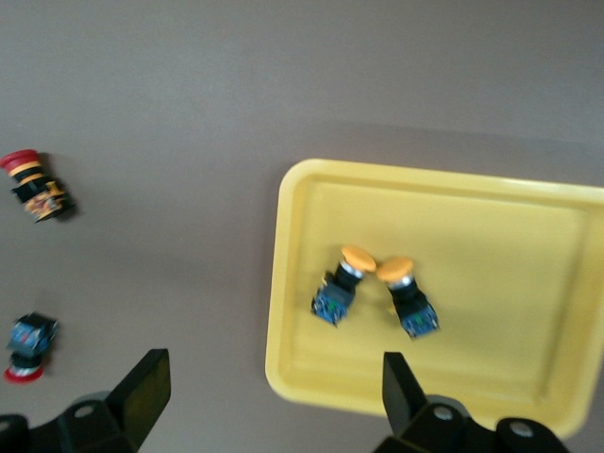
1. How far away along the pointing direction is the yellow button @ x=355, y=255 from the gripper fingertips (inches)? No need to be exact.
8 inches
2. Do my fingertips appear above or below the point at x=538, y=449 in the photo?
above
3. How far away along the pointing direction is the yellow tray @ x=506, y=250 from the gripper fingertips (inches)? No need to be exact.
8 inches
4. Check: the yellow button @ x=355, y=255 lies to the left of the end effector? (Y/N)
N
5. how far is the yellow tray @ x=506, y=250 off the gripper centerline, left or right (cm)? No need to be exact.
right: 22 centimetres
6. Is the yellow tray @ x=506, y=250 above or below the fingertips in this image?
above
